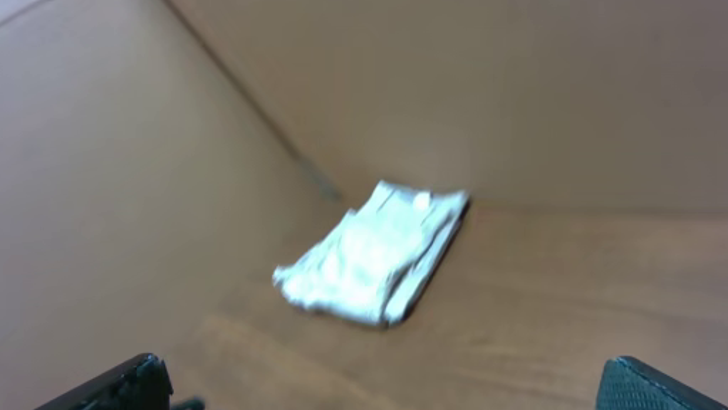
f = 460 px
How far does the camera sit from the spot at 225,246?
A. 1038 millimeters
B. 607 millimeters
A
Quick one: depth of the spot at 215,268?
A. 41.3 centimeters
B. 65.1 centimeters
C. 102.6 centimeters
C
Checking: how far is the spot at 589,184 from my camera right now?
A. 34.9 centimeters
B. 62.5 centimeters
B
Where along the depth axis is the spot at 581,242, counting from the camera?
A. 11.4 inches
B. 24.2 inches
B
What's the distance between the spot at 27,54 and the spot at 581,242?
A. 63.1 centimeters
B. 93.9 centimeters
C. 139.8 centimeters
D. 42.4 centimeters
B
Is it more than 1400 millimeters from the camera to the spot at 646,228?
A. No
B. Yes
A
